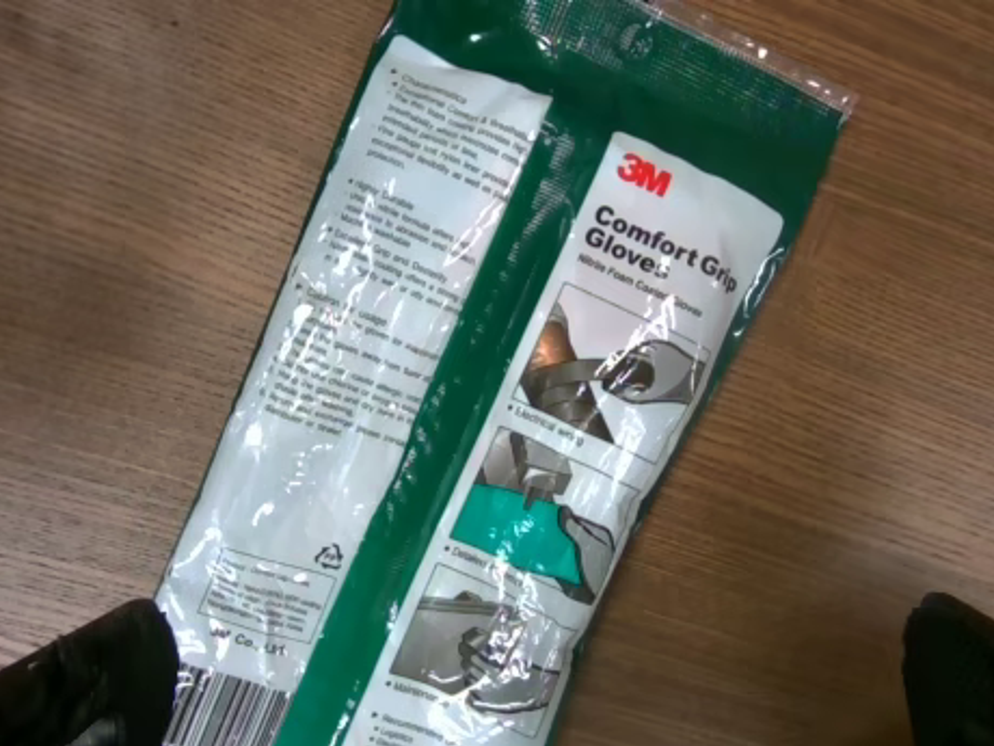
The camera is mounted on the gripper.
Compared with the jaws, is the barcode on the left or the right?
left
What's the tool-frame vertical offset between the gripper's line and the barcode? A rough figure will do. Don't use digits.
eleven centimetres down
what's the forward distance to the barcode from the fingertips along the gripper's pointing direction
A rough figure will do. Don't use digits.
eight centimetres
